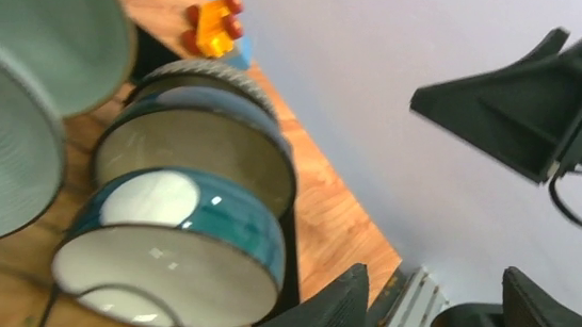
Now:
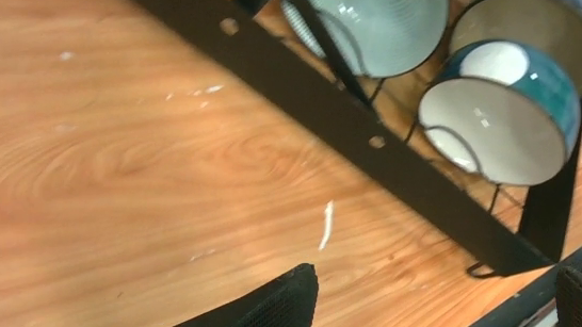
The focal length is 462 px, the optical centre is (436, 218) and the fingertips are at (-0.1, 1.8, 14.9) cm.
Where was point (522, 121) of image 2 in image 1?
[215, 258]
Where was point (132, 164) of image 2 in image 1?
out of view
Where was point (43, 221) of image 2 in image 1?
out of view
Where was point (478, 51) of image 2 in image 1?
[124, 188]
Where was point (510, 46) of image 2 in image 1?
[172, 176]
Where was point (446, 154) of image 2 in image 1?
[120, 318]
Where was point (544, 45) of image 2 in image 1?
[227, 162]
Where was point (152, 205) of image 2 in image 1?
out of view
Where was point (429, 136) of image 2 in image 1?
[86, 303]
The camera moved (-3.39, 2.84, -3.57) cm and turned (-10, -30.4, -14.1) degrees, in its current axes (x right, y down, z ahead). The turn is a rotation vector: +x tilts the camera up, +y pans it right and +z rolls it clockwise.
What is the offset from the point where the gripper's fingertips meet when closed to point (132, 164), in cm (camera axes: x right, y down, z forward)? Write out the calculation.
Match in image 1: out of view, so can't triangulate
Depth by eye ≈ 23.8 cm
Right of the camera ≈ -15.9 cm
Down from the camera ≈ -2.8 cm
Offset = (right, down, depth) - fingertips = (-15.9, -2.8, 23.8) - (-0.1, 1.8, 14.9) = (-15.8, -4.6, 8.9) cm
Would closing now pinch that exact spot? no
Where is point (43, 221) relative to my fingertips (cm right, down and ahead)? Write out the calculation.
Match in image 1: out of view, so can't triangulate
Depth by eye ≈ 20.9 cm
Right of the camera ≈ -18.1 cm
Down from the camera ≈ 0.1 cm
Offset = (right, down, depth) - fingertips = (-18.1, 0.1, 20.9) - (-0.1, 1.8, 14.9) = (-18.0, -1.7, 6.0) cm
Would closing now pinch that exact spot? no
